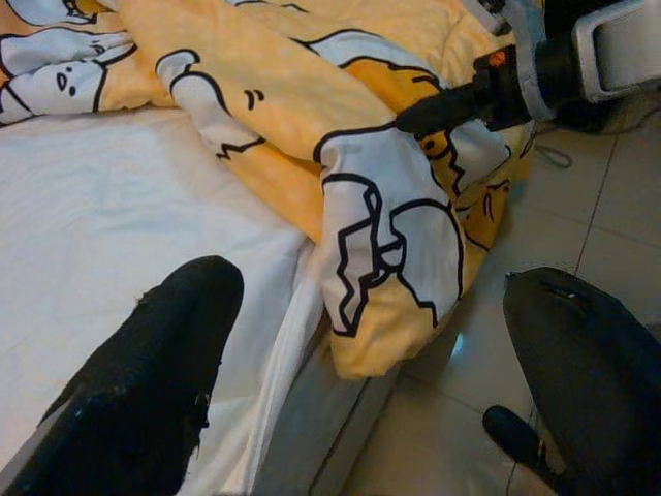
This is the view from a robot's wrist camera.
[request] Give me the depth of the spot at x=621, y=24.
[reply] 23.5 centimeters
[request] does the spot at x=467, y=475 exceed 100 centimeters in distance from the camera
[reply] Nope
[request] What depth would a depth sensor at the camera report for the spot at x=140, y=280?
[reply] 34.9 centimeters
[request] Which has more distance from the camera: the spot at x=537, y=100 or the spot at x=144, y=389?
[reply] The spot at x=537, y=100
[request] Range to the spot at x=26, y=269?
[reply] 36.8 centimeters
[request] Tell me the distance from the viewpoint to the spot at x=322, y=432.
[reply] 48.0 centimeters
